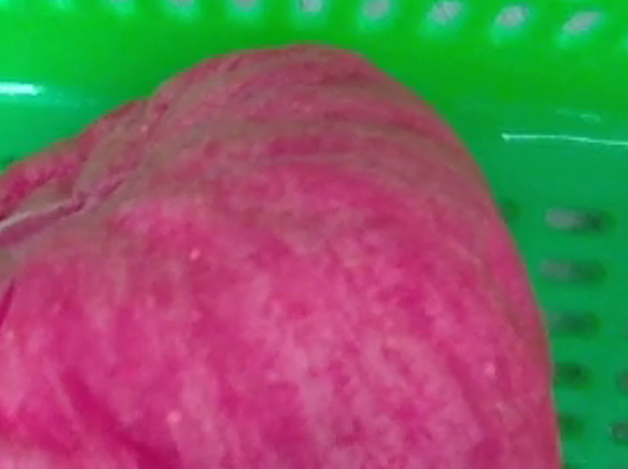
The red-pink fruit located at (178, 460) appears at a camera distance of 6.5 centimeters.
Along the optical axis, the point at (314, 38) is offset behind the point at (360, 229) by 3.0 centimeters.
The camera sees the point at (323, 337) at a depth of 7.0 centimeters.
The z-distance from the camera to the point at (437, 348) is 7.2 centimeters.
